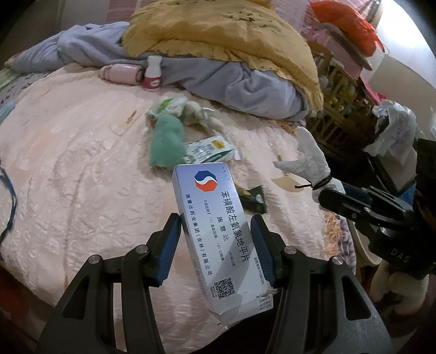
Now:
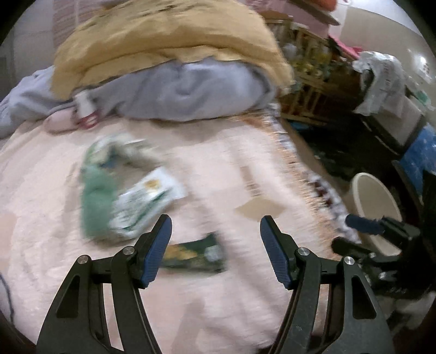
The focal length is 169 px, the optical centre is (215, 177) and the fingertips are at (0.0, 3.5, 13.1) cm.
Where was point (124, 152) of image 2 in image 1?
[199, 114]
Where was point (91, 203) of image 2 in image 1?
[167, 140]
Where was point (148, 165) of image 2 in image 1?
[211, 131]
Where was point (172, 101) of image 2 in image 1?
[238, 92]
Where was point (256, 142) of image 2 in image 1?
[288, 142]
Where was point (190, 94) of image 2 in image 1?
[252, 92]
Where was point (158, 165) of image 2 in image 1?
[219, 133]
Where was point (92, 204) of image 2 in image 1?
[168, 141]
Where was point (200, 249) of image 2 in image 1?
[251, 193]
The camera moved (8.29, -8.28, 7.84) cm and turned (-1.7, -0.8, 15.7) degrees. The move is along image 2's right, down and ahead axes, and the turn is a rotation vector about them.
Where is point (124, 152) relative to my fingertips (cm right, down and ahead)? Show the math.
In image 1: (199, 114)
Lens distortion: too large to triangulate
Depth by eye ≈ 24.1 cm
Right of the camera ≈ -14.7 cm
Down from the camera ≈ -4.0 cm
Offset = (right, down, depth) − fingertips = (-14.7, -4.0, 24.1) − (0.0, 3.5, 13.1) = (-14.7, -7.5, 11.0) cm
Between the fingers? no
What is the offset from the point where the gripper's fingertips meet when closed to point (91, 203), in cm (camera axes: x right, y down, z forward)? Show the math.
In image 1: (167, 140)
Lens distortion: too large to triangulate
Depth by eye ≈ 18.2 cm
Right of the camera ≈ -17.0 cm
Down from the camera ≈ 3.6 cm
Offset = (right, down, depth) − fingertips = (-17.0, 3.6, 18.2) − (0.0, 3.5, 13.1) = (-17.0, 0.1, 5.1) cm
Between the fingers? no
